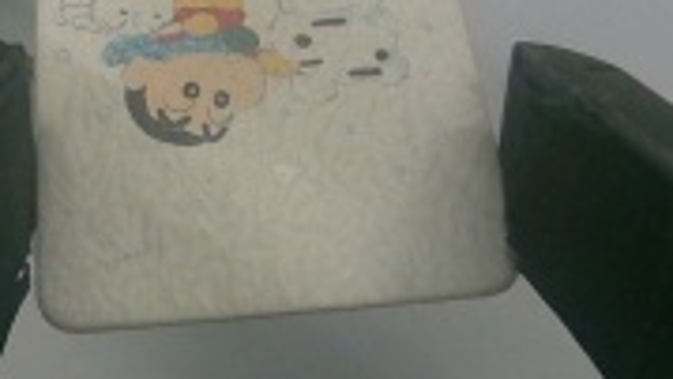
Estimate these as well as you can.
[INFO] pixel 231,163 depth (from camera): 0.09 m
[INFO] distance camera to pixel 441,166: 0.10 m
[INFO] the square white cartoon-printed tile at 265,114 distance to camera: 0.09 m
[INFO] depth to pixel 302,200: 0.09 m
[INFO] pixel 336,88 depth: 0.10 m
[INFO] pixel 159,272 distance from lens: 0.09 m
[INFO] depth at pixel 483,125: 0.10 m
[INFO] depth reading for pixel 133,1: 0.10 m
